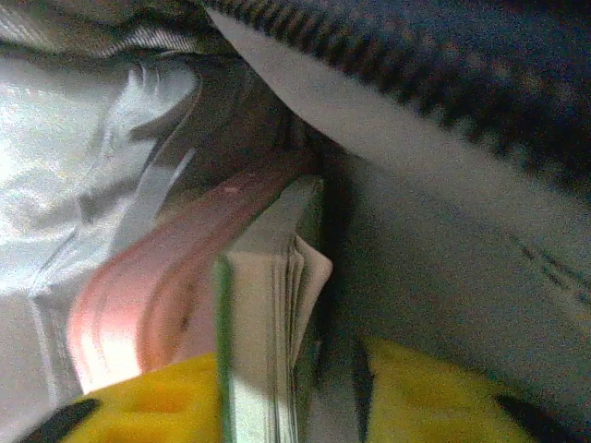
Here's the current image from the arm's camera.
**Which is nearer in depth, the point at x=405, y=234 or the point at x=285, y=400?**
point at x=285, y=400

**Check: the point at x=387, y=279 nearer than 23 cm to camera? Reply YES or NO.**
YES

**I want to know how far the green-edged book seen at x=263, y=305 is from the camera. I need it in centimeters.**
7.1

